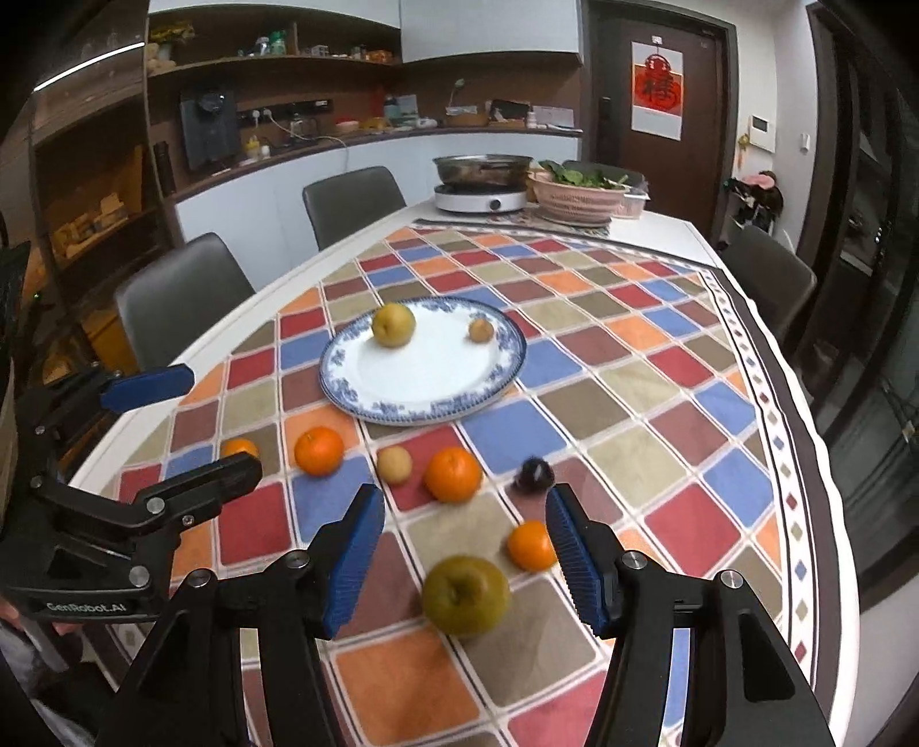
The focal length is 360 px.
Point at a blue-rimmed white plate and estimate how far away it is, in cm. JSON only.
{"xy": [425, 380], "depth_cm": 34.4}
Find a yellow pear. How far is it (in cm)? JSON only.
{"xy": [394, 325], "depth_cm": 36.2}
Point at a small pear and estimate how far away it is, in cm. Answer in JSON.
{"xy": [394, 464], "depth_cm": 24.9}
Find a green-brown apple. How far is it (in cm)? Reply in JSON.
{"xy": [467, 595], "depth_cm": 16.0}
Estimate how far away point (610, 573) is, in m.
0.071
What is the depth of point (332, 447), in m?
0.257
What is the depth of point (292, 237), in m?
1.104
